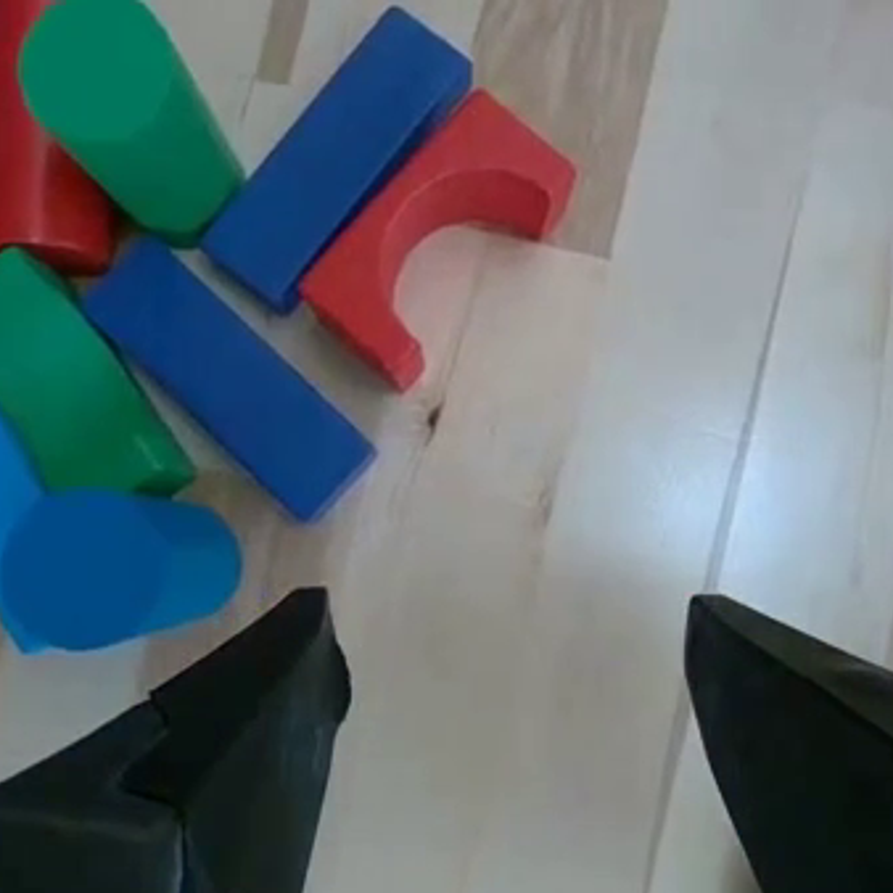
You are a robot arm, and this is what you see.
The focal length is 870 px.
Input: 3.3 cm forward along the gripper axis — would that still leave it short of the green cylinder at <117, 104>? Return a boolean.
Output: true
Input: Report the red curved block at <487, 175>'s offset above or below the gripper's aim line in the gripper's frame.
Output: up 5.2 cm
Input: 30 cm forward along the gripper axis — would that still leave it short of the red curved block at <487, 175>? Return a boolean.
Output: false
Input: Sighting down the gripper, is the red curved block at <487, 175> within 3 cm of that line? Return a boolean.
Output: false
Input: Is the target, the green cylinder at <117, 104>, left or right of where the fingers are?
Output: left
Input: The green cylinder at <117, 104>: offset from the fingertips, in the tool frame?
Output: left 7.0 cm, then up 6.6 cm, then forward 7.7 cm
